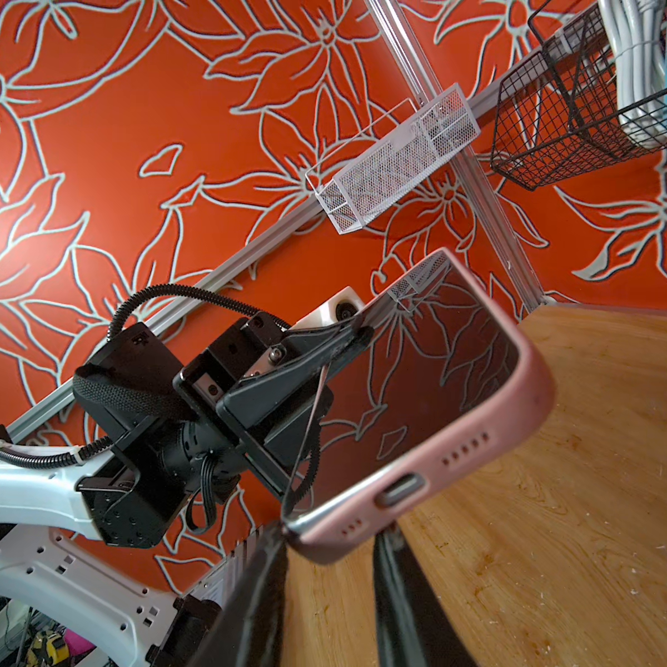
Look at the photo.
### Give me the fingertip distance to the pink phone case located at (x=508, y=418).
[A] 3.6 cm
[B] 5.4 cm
B

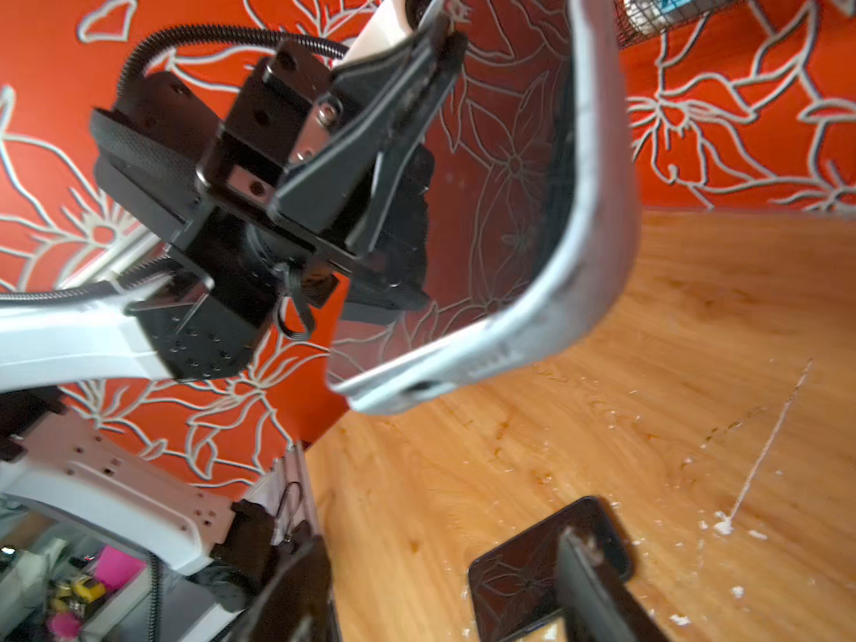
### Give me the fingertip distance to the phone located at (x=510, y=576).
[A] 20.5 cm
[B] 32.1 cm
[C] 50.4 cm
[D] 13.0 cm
B

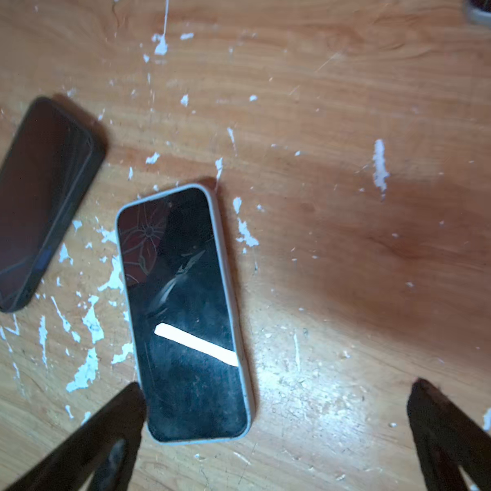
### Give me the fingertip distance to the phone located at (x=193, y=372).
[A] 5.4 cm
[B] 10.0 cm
B

